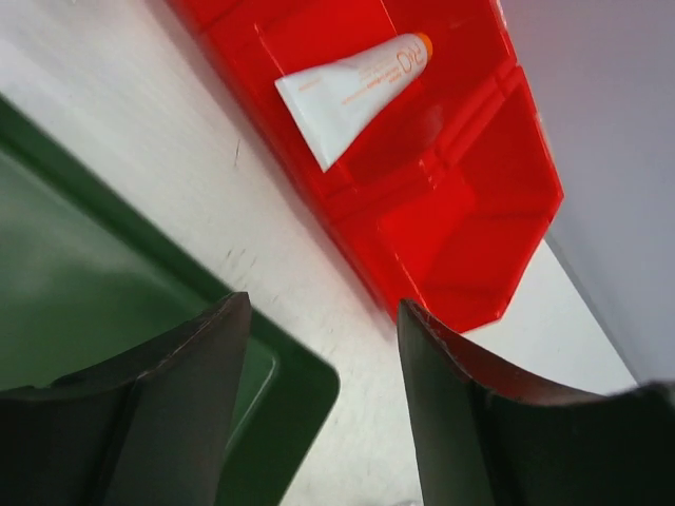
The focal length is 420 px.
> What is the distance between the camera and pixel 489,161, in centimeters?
35.6
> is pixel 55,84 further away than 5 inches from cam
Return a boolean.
true
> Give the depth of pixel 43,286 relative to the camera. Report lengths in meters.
0.183
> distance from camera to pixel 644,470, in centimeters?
3.4
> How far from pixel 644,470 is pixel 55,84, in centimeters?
23.7
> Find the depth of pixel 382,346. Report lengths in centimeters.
32.2
